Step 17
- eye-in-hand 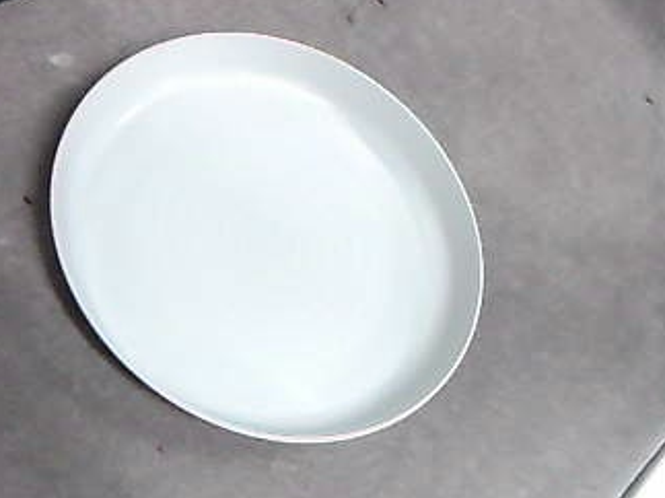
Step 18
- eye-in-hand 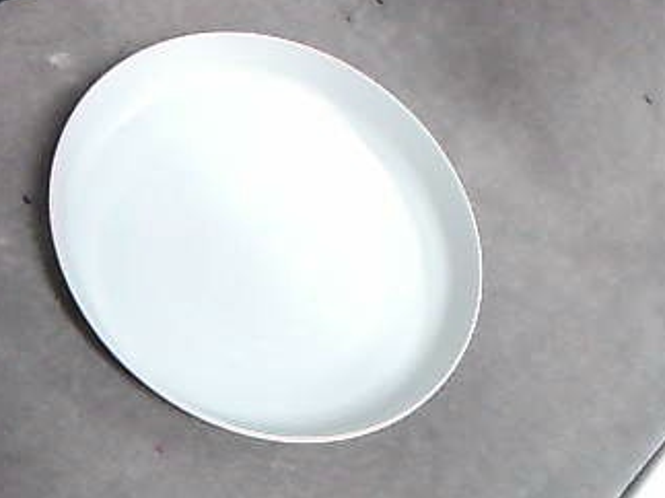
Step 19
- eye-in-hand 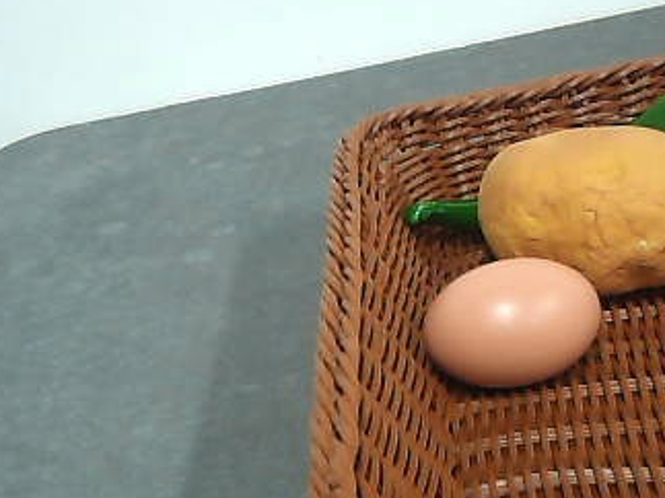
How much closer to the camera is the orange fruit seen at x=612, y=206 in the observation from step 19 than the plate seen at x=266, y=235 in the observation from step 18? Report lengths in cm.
7.5 centimetres

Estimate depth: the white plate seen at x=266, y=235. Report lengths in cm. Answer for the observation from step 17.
39.9 centimetres

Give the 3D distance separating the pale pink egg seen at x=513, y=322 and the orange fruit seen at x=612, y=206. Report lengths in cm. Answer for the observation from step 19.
6.0 centimetres

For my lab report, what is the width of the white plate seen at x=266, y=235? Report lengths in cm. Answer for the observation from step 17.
18.8 centimetres

